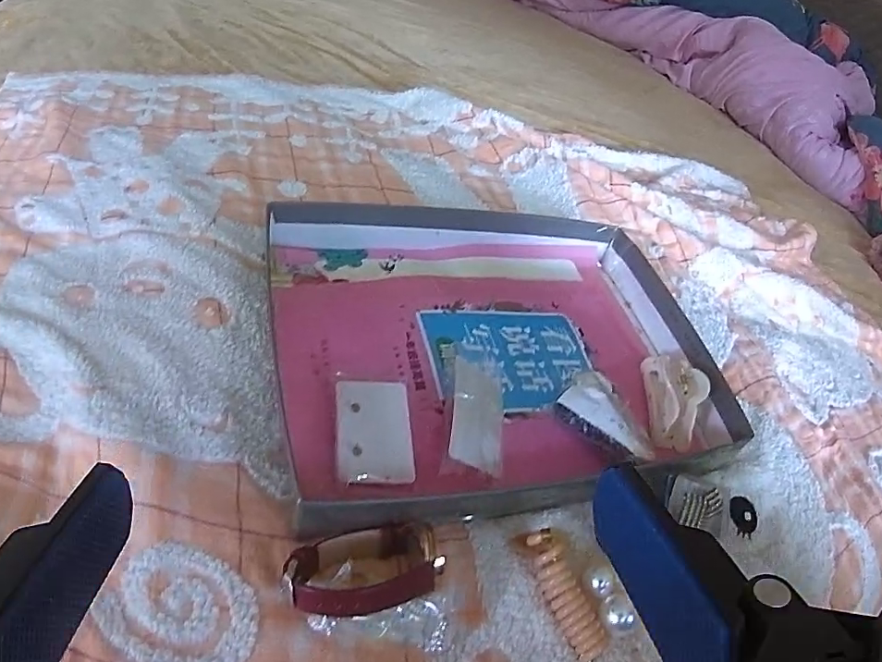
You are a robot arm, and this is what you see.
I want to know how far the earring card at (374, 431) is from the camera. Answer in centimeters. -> 30.0 centimeters.
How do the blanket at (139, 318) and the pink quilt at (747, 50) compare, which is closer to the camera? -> The blanket.
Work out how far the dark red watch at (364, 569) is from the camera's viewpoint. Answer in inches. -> 9.7 inches.
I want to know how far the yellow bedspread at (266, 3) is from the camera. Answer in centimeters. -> 93.2 centimeters.
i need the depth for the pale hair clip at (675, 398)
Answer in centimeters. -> 32.6 centimeters.
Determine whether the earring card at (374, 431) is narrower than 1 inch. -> No.
